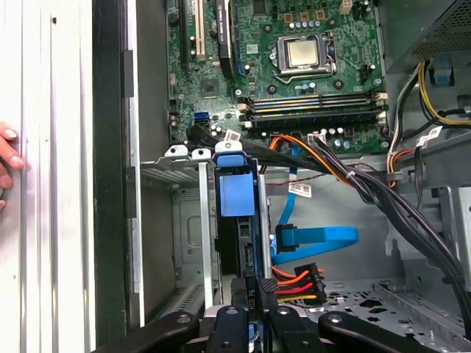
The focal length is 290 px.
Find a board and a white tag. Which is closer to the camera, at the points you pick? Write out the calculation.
Board: at (199, 90), depth ≈ 34.1 cm
White tag: at (299, 189), depth ≈ 28.3 cm
Compare the depths: 28.3 < 34.1
Closer to the camera: white tag
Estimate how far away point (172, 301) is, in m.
0.28
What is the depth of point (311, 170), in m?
0.29
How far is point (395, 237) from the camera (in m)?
0.27
